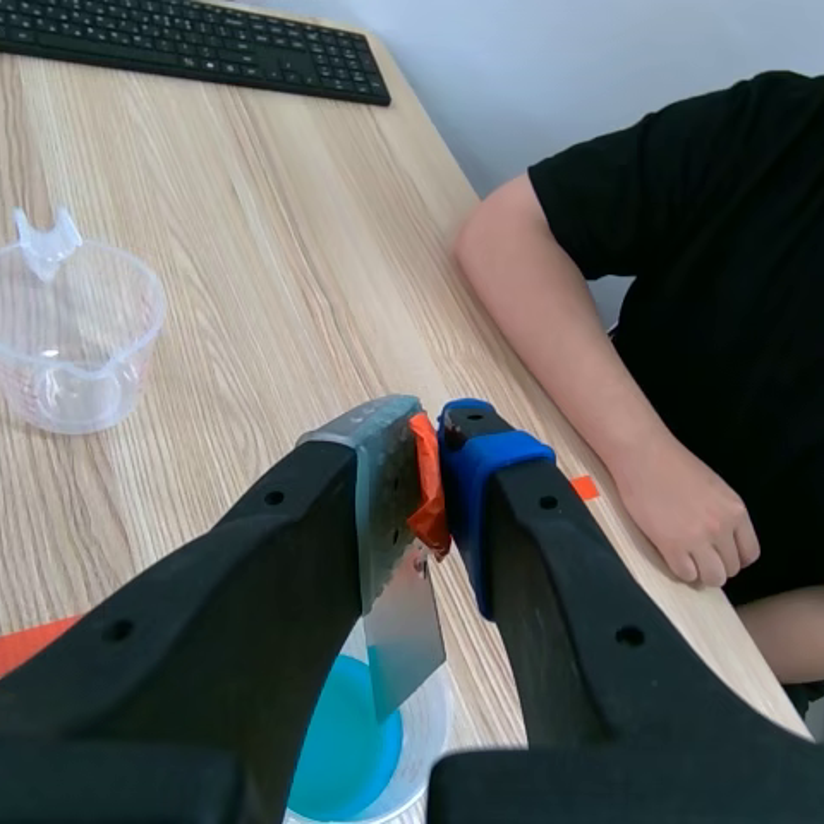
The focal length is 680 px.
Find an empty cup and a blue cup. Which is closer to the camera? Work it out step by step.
Empty cup: pixel (66, 335), depth ~ 43.5 cm
Blue cup: pixel (351, 756), depth ~ 34.5 cm
Compare the depths: 34.5 < 43.5
Closer to the camera: blue cup
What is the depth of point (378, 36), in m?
0.825
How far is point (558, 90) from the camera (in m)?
0.823
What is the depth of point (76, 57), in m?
0.582
